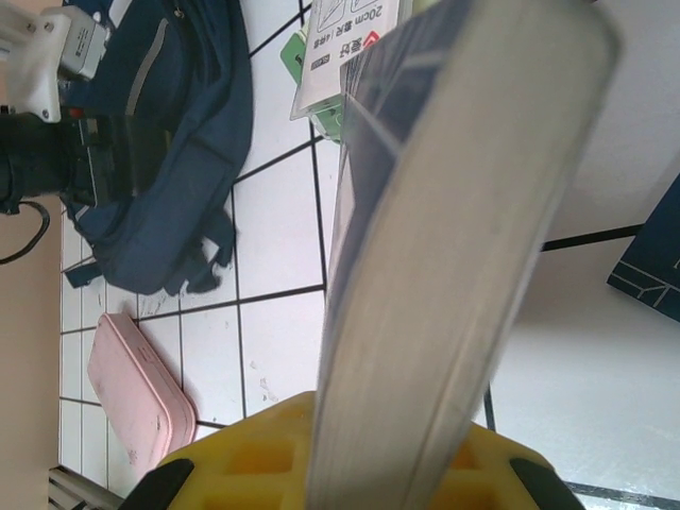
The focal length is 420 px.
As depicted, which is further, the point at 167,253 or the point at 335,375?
the point at 167,253

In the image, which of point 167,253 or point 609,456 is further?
point 167,253

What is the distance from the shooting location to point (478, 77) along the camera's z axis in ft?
0.141

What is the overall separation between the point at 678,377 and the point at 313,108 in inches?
8.42

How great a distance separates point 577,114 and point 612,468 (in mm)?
175

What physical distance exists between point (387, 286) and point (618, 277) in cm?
15.4

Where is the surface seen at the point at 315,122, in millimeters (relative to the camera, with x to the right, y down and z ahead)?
(-16, -89, 273)

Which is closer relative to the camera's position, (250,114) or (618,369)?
(618,369)

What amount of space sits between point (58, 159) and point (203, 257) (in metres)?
0.130

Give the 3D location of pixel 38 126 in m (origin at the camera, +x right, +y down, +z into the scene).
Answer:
(-0.198, -0.087, 0.274)

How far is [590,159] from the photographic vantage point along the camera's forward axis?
173 mm

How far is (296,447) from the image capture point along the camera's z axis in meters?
0.068

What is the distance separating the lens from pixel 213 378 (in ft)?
1.177

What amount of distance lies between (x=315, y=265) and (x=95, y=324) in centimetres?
43.7

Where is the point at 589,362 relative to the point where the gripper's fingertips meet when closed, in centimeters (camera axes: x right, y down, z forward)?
(10.0, 0.8, 7.7)

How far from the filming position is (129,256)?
1.182 feet

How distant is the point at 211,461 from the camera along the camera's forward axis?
62mm

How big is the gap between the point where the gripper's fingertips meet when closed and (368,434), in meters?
0.048

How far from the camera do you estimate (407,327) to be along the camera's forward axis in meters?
0.046

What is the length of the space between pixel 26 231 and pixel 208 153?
55.8 centimetres

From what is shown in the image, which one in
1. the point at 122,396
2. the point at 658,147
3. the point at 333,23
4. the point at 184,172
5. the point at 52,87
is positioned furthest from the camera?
the point at 122,396

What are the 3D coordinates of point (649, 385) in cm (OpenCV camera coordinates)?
(11.6, 4.7, 15.6)

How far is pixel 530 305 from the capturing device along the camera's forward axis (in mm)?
186

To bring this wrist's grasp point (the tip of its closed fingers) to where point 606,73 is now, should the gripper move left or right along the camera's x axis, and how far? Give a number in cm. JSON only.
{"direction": "right", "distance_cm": 2.5}

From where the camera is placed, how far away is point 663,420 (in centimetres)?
15.3

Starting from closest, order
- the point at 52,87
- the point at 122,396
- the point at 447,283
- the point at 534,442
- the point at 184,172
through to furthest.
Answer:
the point at 447,283 → the point at 534,442 → the point at 52,87 → the point at 184,172 → the point at 122,396

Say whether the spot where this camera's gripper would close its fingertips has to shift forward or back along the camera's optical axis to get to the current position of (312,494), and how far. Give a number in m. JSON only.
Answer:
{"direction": "back", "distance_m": 0.042}
